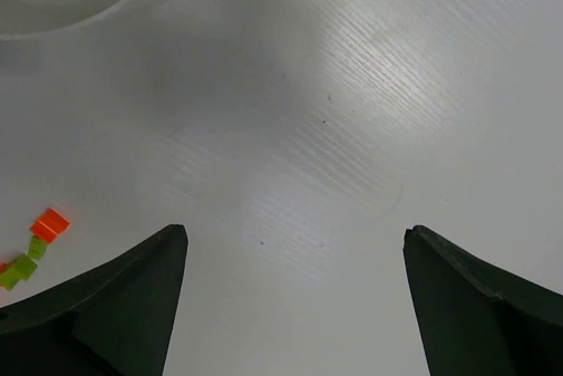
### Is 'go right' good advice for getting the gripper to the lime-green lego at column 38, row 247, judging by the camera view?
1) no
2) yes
1

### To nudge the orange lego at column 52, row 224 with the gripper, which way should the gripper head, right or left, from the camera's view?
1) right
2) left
2

